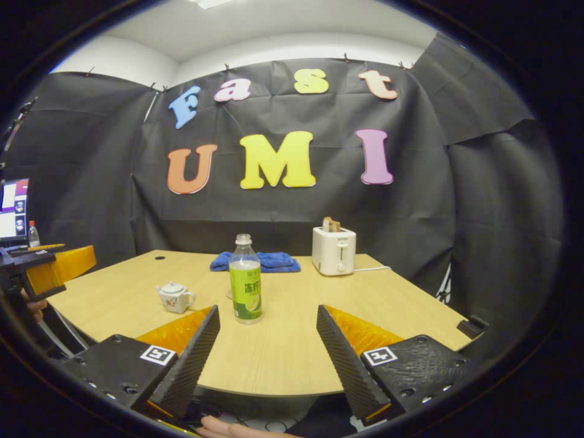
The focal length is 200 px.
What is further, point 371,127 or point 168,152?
point 168,152

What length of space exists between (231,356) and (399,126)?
1.207 metres

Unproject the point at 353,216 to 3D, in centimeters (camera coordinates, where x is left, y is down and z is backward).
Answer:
(-28.2, -1.2, -86.3)

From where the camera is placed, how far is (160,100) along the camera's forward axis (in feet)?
3.251

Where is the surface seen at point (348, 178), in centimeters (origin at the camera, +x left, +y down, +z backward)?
(-26.3, -20.9, -84.9)

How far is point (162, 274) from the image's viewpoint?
59.5 centimetres

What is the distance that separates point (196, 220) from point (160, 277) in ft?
1.455

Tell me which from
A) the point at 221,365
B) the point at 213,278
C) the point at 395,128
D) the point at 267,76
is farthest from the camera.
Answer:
the point at 267,76

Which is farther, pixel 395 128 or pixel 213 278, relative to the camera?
pixel 395 128

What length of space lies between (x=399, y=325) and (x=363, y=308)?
0.385 feet

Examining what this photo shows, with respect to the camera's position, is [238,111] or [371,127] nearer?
[371,127]

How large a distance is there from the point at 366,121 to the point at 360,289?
0.893 m

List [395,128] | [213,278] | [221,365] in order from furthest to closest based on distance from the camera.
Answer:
[395,128]
[213,278]
[221,365]

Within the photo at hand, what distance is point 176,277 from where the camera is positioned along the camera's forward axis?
58.3cm

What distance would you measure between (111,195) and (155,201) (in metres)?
0.325

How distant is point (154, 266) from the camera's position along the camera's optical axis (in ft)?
2.198

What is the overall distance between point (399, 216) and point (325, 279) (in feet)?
1.649

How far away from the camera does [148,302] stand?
374 millimetres

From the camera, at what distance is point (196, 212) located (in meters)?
0.943

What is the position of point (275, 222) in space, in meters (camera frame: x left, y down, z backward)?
(0.074, 0.018, -0.898)

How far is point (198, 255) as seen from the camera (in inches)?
34.98

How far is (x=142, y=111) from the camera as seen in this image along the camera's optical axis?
3.031 ft

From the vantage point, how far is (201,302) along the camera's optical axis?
432 millimetres
